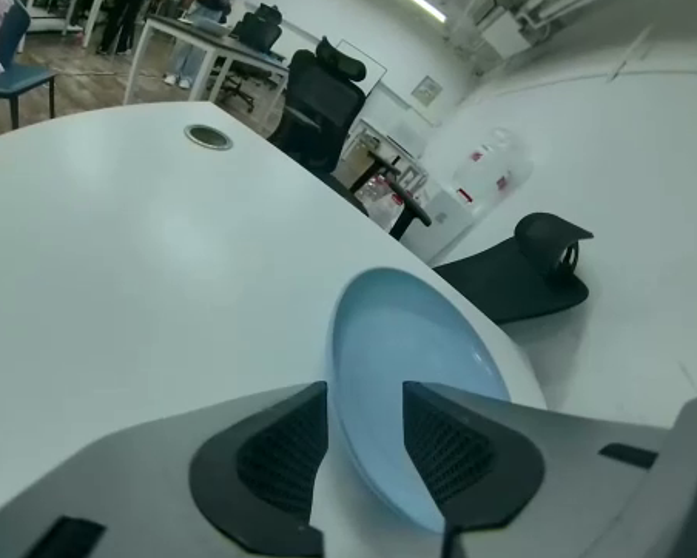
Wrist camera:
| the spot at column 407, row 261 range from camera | 0.38 m |
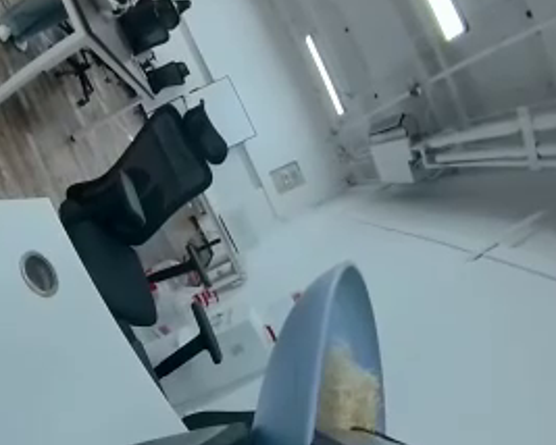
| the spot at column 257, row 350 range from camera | 1.41 m |
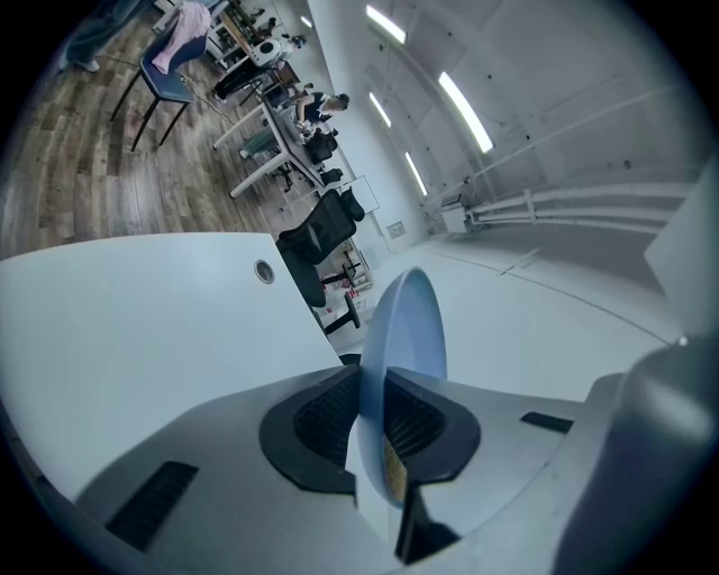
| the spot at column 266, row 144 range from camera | 1.74 m |
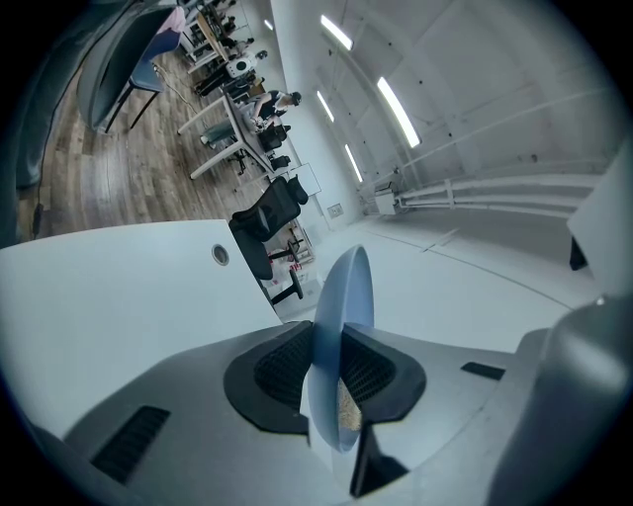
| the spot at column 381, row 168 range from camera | 3.86 m |
